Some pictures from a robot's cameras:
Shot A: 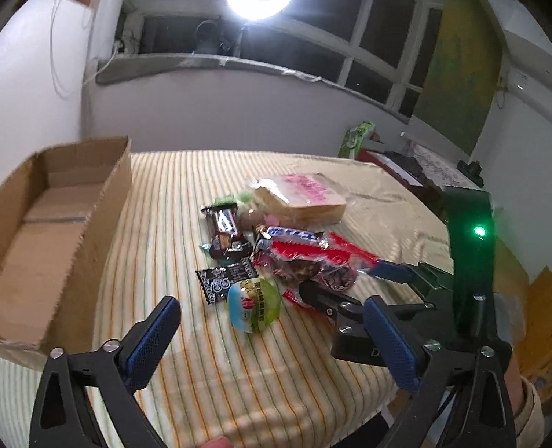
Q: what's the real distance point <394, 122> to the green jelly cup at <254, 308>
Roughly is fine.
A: About 1.28 meters.
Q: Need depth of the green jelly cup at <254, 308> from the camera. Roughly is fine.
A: About 0.15 meters.
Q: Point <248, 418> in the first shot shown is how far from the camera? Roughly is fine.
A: About 0.10 meters.
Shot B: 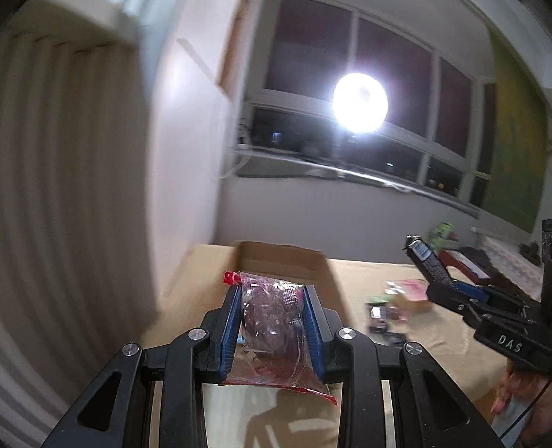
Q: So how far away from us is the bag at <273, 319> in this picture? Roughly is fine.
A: About 0.10 meters.
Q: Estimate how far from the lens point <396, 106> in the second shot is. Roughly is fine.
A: About 1.50 meters.
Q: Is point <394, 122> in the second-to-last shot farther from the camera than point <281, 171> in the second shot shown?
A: Yes.
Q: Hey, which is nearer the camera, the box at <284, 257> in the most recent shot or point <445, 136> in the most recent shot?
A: The box at <284, 257> in the most recent shot.
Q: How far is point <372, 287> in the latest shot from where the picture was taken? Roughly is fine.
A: About 0.44 meters.
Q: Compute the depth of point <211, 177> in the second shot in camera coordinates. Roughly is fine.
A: About 0.66 meters.
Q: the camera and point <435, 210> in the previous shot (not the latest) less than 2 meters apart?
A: Yes.
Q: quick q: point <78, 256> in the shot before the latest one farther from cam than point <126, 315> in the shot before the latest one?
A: No.
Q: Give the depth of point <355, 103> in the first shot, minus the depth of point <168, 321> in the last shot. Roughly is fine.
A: 0.62 meters.
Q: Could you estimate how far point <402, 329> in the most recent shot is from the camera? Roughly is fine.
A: About 0.32 meters.
